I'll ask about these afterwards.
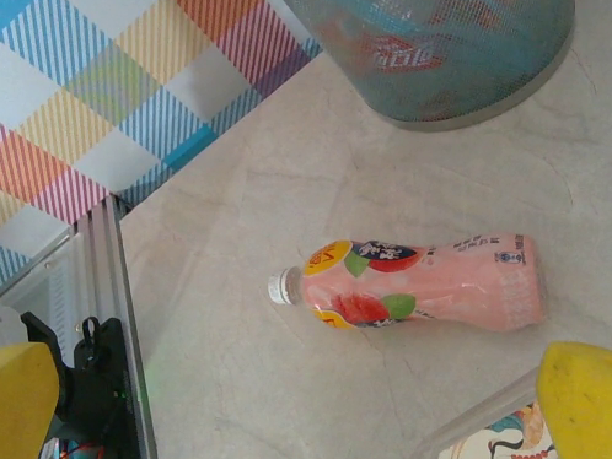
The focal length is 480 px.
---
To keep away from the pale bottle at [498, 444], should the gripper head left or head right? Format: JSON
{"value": "left"}
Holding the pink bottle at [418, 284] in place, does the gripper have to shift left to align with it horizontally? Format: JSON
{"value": false}
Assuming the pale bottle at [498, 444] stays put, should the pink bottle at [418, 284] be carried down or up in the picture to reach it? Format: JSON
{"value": "down"}
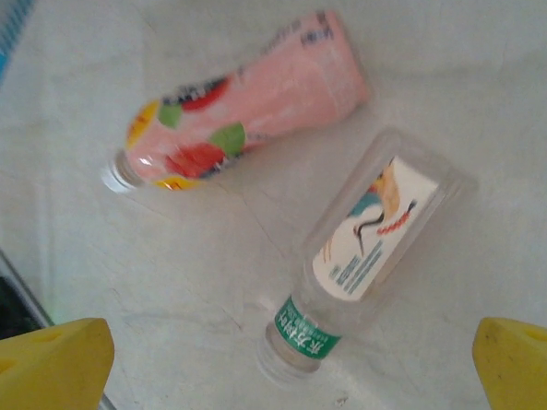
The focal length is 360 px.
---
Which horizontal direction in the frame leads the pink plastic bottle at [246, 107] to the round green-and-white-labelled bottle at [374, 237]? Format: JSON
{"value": "right"}
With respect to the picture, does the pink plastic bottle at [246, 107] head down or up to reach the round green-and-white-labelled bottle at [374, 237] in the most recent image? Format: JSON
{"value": "down"}
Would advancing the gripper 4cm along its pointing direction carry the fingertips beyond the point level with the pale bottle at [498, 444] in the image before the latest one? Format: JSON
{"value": false}
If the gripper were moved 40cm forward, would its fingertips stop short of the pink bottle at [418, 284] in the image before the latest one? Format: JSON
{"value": false}
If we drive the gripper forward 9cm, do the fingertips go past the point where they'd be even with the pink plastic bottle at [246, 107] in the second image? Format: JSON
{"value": false}
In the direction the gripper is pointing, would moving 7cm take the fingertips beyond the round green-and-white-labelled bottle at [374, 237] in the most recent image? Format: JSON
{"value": false}
